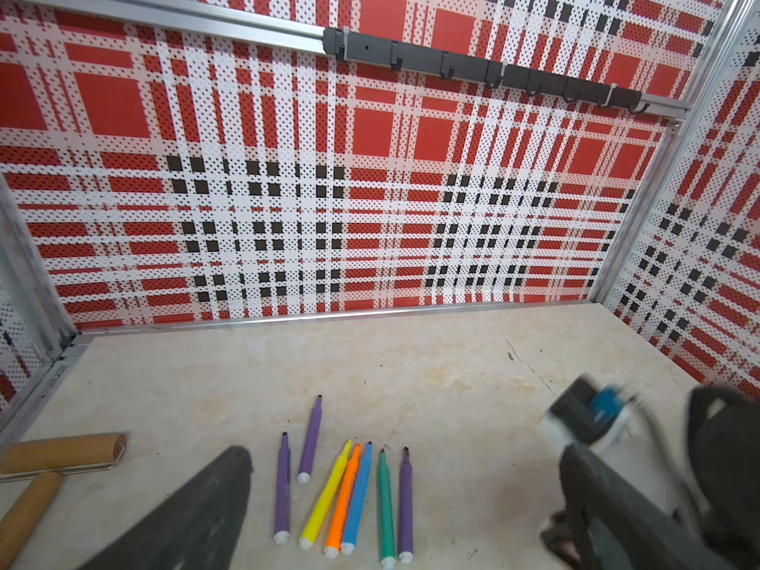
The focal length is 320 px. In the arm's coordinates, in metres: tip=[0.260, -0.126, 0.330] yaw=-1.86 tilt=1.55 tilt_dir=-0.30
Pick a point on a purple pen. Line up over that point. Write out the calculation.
Purple pen: pixel (308, 456)
Where the gripper would land: below the image
Gap right in the image ≈ -0.087 m
Gap up in the image ≈ 0.206 m
Image right, in the arm's axes = (cos(yaw), sin(yaw)) = (cos(-1.86), sin(-1.86)) = (-0.285, -0.958)
Image up, in the arm's axes = (-sin(yaw), cos(yaw)) = (0.958, -0.285)
Move = gap right × image right + gap up × image up = -0.087 × (-0.285, -0.958) + 0.206 × (0.958, -0.285) = (0.222, 0.025) m
Target = tip + move = (0.260, -0.126) + (0.222, 0.025) = (0.482, -0.101) m
Distance to move = √(0.222² + 0.025²) = 0.223 m
Already lined up (within 0.02 m)? 0.223 ≥ 0.02, so no
